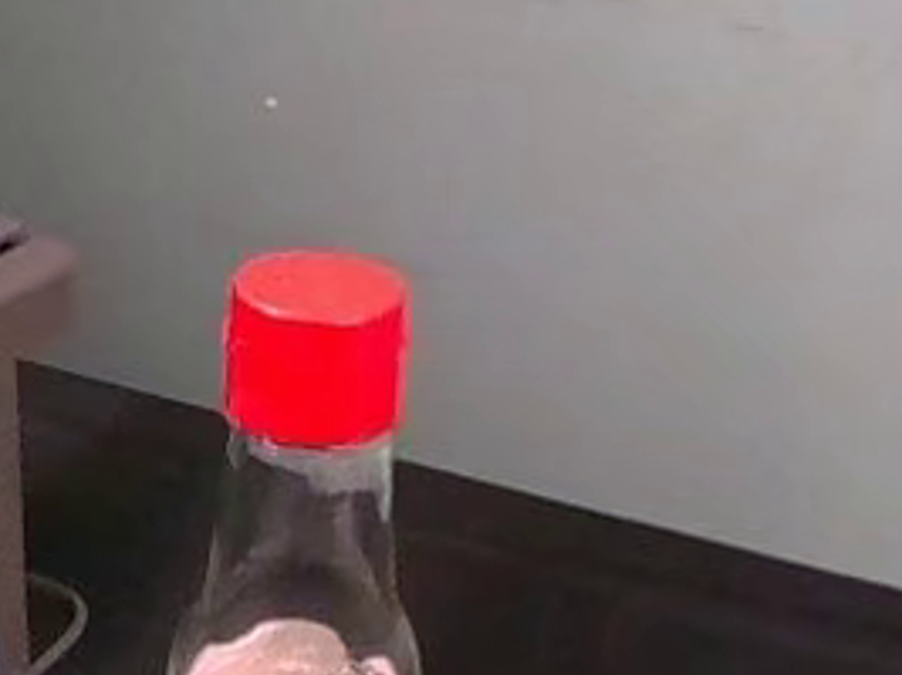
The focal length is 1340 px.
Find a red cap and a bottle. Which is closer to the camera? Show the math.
Red cap: at (319, 318), depth ≈ 20.0 cm
Bottle: at (295, 656), depth ≈ 22.2 cm
Depths: 20.0 < 22.2
Closer: red cap
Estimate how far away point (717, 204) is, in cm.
73.8
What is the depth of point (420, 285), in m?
0.816
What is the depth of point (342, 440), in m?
0.209
